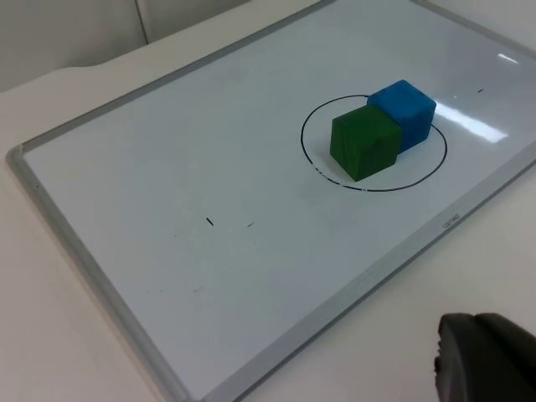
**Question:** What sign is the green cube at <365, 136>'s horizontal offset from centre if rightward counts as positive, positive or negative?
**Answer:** positive

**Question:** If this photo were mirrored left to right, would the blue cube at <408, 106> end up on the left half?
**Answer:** yes

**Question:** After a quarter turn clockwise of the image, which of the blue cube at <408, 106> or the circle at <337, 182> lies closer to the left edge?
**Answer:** the circle

